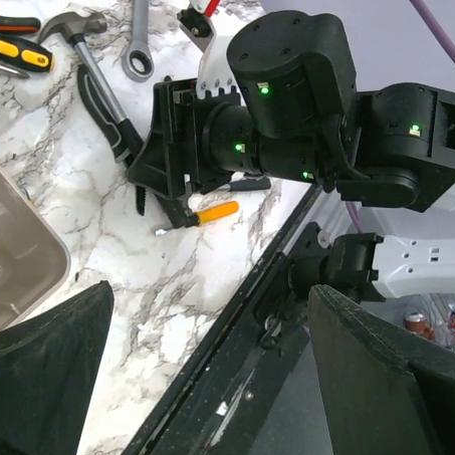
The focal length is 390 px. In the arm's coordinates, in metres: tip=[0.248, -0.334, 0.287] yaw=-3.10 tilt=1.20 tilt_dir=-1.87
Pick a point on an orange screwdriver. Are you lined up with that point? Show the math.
Orange screwdriver: at (229, 208)
Going straight down, the gripper lands at: (26, 313)
Error right in the image ≈ 0.224 m
Error up in the image ≈ 0.137 m
Image right, in the arm's axes = (cos(yaw), sin(yaw)) = (cos(-3.10), sin(-3.10)) = (-0.999, -0.042)
Image up, in the arm's axes = (-sin(yaw), cos(yaw)) = (0.042, -0.999)
Move = error right × image right + error up × image up = 0.224 × (-0.999, -0.042) + 0.137 × (0.042, -0.999) = (-0.218, -0.146) m
Target = tip + move = (0.248, -0.334) + (-0.218, -0.146) = (0.030, -0.480) m
Length of the move = √((-0.218)² + (-0.146)²) = 0.262 m
Lined up (within 0.02 m)? 0.262 ≥ 0.02, so no
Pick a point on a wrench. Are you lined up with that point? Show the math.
Wrench: at (138, 64)
Going straight down, the gripper lands at: (26, 313)
Error right in the image ≈ 0.091 m
Error up in the image ≈ 0.287 m
Image right, in the arm's axes = (cos(yaw), sin(yaw)) = (cos(-3.10), sin(-3.10)) = (-0.999, -0.042)
Image up, in the arm's axes = (-sin(yaw), cos(yaw)) = (0.042, -0.999)
Move = error right × image right + error up × image up = 0.091 × (-0.999, -0.042) + 0.287 × (0.042, -0.999) = (-0.079, -0.291) m
Target = tip + move = (0.248, -0.334) + (-0.079, -0.291) = (0.169, -0.625) m
Length of the move = √((-0.079)² + (-0.291)²) = 0.302 m
Lined up (within 0.02 m)? 0.302 ≥ 0.02, so no
